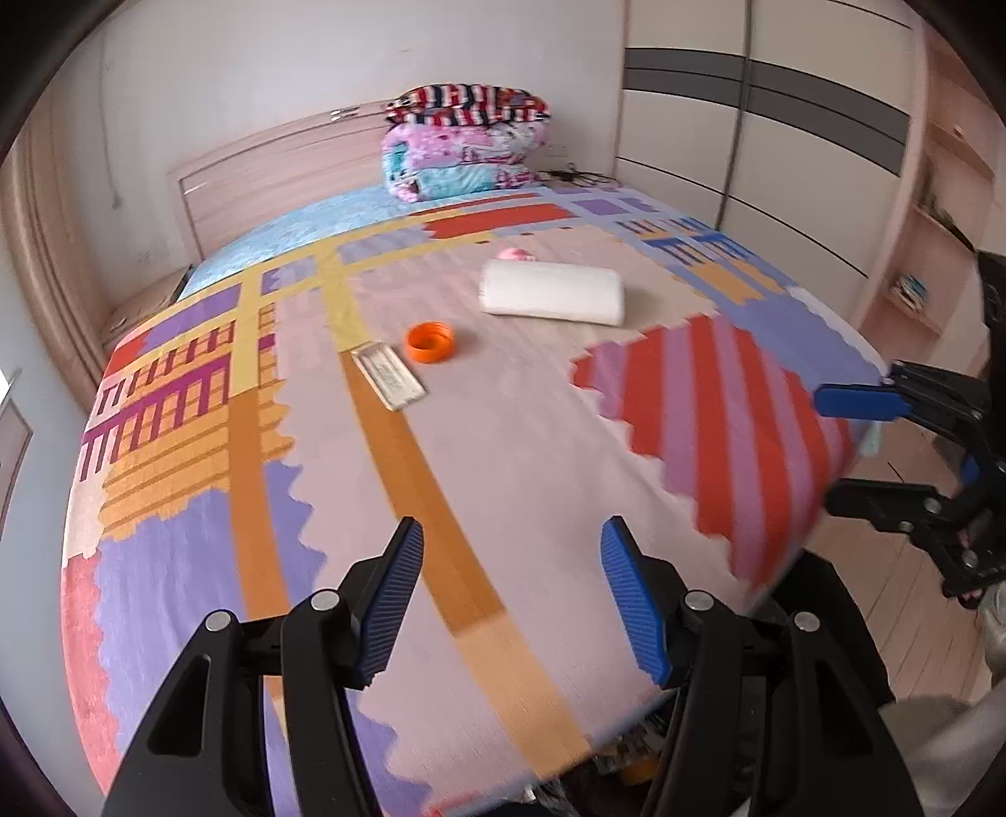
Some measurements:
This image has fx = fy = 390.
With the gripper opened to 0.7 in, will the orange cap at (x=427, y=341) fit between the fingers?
no
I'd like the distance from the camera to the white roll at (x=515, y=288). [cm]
~25.5 cm
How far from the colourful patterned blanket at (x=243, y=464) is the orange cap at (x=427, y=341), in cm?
~14.2 cm
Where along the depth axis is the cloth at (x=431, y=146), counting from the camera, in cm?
~115.7 cm
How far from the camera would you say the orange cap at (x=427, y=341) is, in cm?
~24.6 cm
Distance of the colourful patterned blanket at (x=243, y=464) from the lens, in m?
~0.183 m
